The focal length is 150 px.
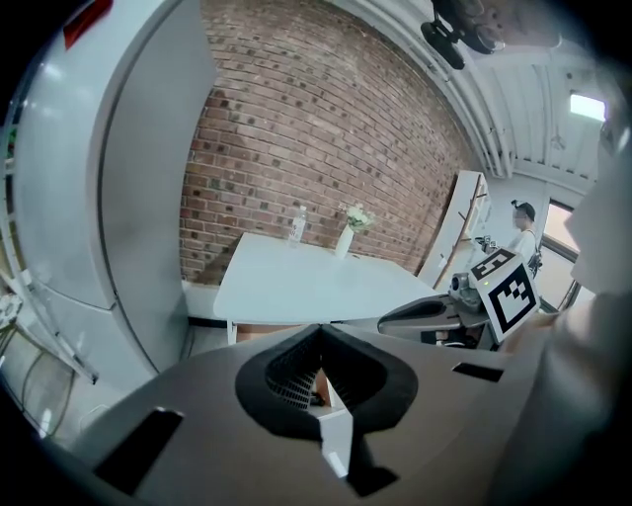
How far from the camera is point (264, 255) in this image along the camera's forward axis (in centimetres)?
60.9

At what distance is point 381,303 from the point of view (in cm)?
54.3

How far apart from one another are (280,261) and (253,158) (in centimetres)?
53.9

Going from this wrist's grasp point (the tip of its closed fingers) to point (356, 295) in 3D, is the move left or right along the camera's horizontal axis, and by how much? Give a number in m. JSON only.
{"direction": "right", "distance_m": 0.147}

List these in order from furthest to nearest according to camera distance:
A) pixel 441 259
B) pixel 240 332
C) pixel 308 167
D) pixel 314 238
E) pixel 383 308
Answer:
pixel 441 259 → pixel 314 238 → pixel 308 167 → pixel 383 308 → pixel 240 332

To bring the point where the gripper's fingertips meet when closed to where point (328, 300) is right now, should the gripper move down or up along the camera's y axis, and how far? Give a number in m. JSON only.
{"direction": "down", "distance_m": 0.102}

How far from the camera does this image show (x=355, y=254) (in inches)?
43.31

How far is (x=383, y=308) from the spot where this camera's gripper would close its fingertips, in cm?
49.5

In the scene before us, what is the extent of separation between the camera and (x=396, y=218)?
1.13 metres

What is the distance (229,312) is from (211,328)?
92.7 cm

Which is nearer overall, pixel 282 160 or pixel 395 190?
pixel 282 160

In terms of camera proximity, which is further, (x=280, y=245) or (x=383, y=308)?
(x=280, y=245)

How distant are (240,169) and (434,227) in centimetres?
185.4

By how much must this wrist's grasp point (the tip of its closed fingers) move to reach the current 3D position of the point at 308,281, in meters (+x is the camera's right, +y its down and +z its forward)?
(-0.035, 0.052, 0.427)

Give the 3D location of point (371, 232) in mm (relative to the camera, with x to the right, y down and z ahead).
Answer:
(425, -150, 1095)

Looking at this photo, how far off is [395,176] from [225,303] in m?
1.24

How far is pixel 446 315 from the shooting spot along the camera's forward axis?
131mm

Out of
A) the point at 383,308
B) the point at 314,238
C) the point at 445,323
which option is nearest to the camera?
the point at 445,323

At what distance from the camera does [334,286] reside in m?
0.56

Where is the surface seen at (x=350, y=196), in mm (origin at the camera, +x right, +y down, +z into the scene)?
(218, -362, 915)

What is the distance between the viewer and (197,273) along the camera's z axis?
2.537 ft

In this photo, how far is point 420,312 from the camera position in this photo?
17.4 cm

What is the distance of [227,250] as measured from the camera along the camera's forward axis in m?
0.79

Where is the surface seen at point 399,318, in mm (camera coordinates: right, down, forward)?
(109, 87, 171)

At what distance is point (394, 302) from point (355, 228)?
43.5 centimetres

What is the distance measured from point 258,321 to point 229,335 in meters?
0.17

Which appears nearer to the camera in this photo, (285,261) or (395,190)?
(285,261)
